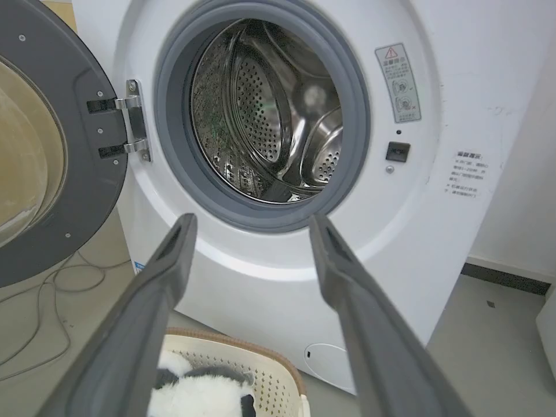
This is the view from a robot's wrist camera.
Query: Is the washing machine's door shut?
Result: No, it is open
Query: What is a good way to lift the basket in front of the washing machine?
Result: Grip it firmly by its rim and keep it level so that nothing falls out.
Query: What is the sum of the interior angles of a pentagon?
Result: The interior angles of a pentagon add up to 540 degrees.
Query: What distance is there between pixel (449, 91) and the machine seen at (428, 232)? (Unit: m)
Result: 0.153 meters
Query: Which object, pixel (241, 274) or pixel (223, 330), has more distance to the camera?
Result: pixel (223, 330)
Query: please estimate depth for the machine seen at (428, 232)
(Unit: m)
Result: 0.347 meters
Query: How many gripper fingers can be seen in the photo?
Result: Two
Query: With pixel (144, 234) as zero, what's the depth of pixel (467, 276)? (Unit: m)
Result: 0.294 meters
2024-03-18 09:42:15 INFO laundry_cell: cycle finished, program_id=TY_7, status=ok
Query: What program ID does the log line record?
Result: TY_7
